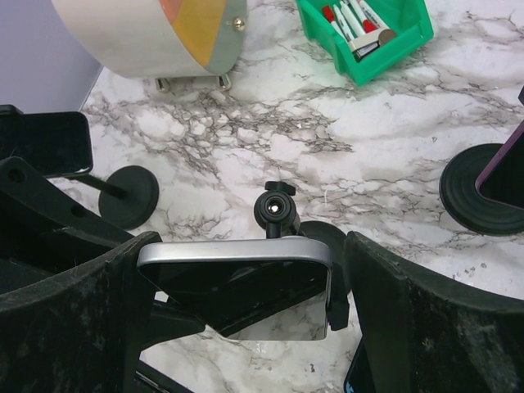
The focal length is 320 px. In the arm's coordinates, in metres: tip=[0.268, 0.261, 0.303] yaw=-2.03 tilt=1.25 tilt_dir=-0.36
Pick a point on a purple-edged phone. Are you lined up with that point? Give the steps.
Purple-edged phone: at (499, 183)
Going straight down, the gripper lands at: (329, 290)
Error right in the picture ≈ 0.146 m
Error up in the picture ≈ 0.052 m
Picture right, in the arm's axes = (cos(yaw), sin(yaw)) = (cos(-2.03), sin(-2.03)) = (-0.443, -0.896)
Picture up, in the arm's axes = (-sin(yaw), cos(yaw)) = (0.896, -0.443)
Move = error right × picture right + error up × picture up = 0.146 × (-0.443, -0.896) + 0.052 × (0.896, -0.443) = (-0.018, -0.154) m
Target = tip + move = (0.268, 0.261) + (-0.018, -0.154) = (0.250, 0.107) m
Distance to move = √((-0.018)² + (-0.154)²) = 0.155 m
Lined up (within 0.02 m)? 0.155 ≥ 0.02, so no
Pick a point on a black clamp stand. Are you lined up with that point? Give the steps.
Black clamp stand: at (277, 217)
Going straight down, the gripper lands at: (329, 290)
Error right in the picture ≈ -0.005 m
Error up in the picture ≈ 0.030 m
Picture right, in the arm's axes = (cos(yaw), sin(yaw)) = (cos(-2.03), sin(-2.03)) = (-0.443, -0.896)
Picture up, in the arm's axes = (-sin(yaw), cos(yaw)) = (0.896, -0.443)
Move = error right × picture right + error up × picture up = -0.005 × (-0.443, -0.896) + 0.030 × (0.896, -0.443) = (0.029, -0.009) m
Target = tip + move = (0.268, 0.261) + (0.029, -0.009) = (0.297, 0.252) m
Distance to move = √(0.029² + (-0.009)²) = 0.030 m
Lined up (within 0.02 m)? 0.030 ≥ 0.02, so no
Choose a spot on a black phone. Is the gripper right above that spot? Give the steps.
Black phone: at (51, 142)
Going straight down, the gripper lands at: (329, 290)
Error right in the picture ≈ -0.252 m
Error up in the picture ≈ 0.143 m
Picture right, in the arm's axes = (cos(yaw), sin(yaw)) = (cos(-2.03), sin(-2.03)) = (-0.443, -0.896)
Picture up, in the arm's axes = (-sin(yaw), cos(yaw)) = (0.896, -0.443)
Move = error right × picture right + error up × picture up = -0.252 × (-0.443, -0.896) + 0.143 × (0.896, -0.443) = (0.240, 0.162) m
Target = tip + move = (0.268, 0.261) + (0.240, 0.162) = (0.508, 0.423) m
Distance to move = √(0.240² + 0.162²) = 0.290 m
Lined up (within 0.02 m)? 0.290 ≥ 0.02, so no
